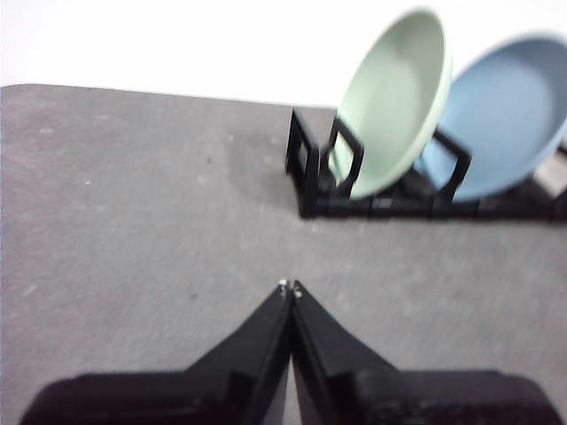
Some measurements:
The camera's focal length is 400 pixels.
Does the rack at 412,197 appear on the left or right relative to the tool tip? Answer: right
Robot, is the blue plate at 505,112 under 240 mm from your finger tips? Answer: no
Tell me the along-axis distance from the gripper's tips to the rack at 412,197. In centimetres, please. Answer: 32.1 cm
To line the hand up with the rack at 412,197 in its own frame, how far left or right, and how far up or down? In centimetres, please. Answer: right 13.9 cm / down 7.1 cm
